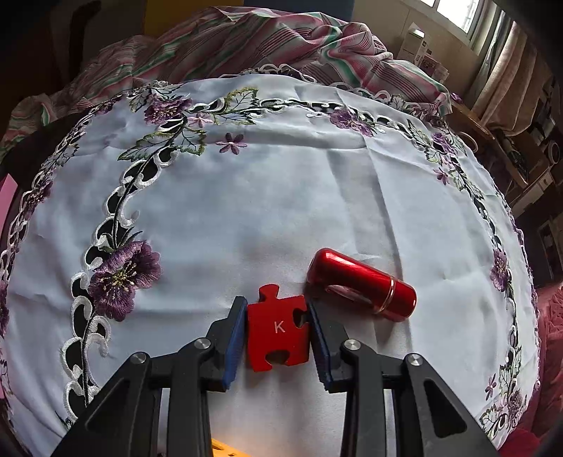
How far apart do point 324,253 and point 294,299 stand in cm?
3.2

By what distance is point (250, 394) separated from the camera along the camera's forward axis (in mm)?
98

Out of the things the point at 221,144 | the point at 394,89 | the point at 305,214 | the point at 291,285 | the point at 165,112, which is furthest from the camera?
the point at 394,89

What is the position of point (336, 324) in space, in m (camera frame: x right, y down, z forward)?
(0.027, 0.036, 0.090)

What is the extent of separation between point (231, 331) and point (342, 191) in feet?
0.460

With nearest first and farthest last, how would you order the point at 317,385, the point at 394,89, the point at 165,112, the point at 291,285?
the point at 317,385 → the point at 291,285 → the point at 165,112 → the point at 394,89

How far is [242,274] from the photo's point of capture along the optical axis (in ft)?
0.427

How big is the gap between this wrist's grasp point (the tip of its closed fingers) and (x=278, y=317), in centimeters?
2.5

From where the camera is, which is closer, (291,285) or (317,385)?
(317,385)

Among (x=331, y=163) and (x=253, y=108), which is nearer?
(x=331, y=163)

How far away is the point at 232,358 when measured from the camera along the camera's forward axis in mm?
75

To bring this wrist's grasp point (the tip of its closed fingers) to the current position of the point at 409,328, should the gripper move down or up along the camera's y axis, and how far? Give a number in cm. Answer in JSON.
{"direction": "down", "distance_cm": 2.3}

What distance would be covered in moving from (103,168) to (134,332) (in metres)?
0.162

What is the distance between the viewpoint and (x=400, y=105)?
281 millimetres

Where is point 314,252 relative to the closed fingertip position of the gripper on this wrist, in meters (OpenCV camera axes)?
(0.024, -0.032, 0.014)

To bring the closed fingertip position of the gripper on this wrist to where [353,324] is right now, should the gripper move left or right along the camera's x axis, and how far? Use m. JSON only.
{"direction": "right", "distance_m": 0.047}

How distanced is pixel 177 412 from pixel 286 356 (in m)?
0.071

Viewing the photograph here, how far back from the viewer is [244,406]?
93mm

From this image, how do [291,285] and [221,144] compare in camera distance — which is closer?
[291,285]

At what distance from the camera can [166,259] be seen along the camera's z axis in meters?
0.127

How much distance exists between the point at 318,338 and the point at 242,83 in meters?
0.312

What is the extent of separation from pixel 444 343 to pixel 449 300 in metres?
0.038

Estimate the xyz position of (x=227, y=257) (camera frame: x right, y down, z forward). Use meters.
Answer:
(-0.031, 0.008, 0.134)

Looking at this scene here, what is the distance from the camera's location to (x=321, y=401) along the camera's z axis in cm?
9.9

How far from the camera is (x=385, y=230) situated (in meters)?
0.158

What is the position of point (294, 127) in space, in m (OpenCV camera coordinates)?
(0.018, -0.123, 0.202)

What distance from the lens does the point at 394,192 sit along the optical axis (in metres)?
0.180
